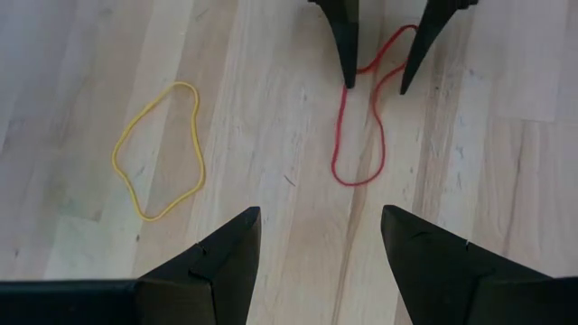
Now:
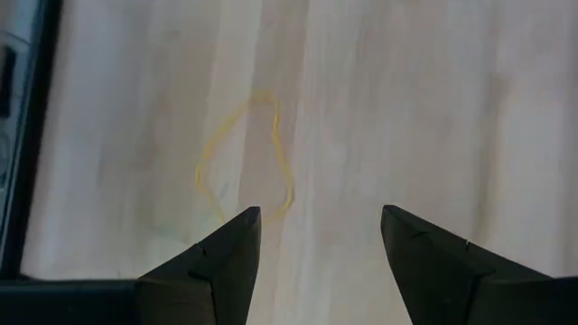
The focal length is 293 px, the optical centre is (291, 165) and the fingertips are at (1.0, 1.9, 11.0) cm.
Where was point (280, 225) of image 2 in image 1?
[190, 207]
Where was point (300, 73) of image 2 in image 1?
[221, 68]
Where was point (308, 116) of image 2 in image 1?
[225, 108]
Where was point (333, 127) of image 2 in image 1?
[246, 120]
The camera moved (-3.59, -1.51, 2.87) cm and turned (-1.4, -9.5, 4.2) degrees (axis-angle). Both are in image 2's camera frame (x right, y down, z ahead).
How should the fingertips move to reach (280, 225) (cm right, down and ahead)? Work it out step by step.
In image 1: (190, 207)
Lens distortion: small
With the camera's turn undone = (190, 207) rotated by (1.4, 9.5, -4.2) degrees = (245, 203)
Parallax in x = 245 - 280 = -35 px
Pixels from centre = 245 - 291 = -46 px
Depth = (focal length · move right - pixels from centre · move ahead) / parallax = (293 · (-3.59) - (-46) · 2.87) / (-35) = (-1051.87 - (-132.02)) / (-35) = -919.85 / (-35) = 26.3 cm
Right of the camera = (x - centre x) · depth / focal length = (280 - 291) · 26.3 / 293 = -1.0 cm
Down from the camera = (y - centre y) · depth / focal length = (225 - 165) · 26.3 / 293 = 5.4 cm
Offset = (right, down, depth) - fingertips = (-1.0, 5.4, 26.3) - (1.0, 1.9, 11.0) = (-2.0, 3.5, 15.3) cm
Between the fingers? no
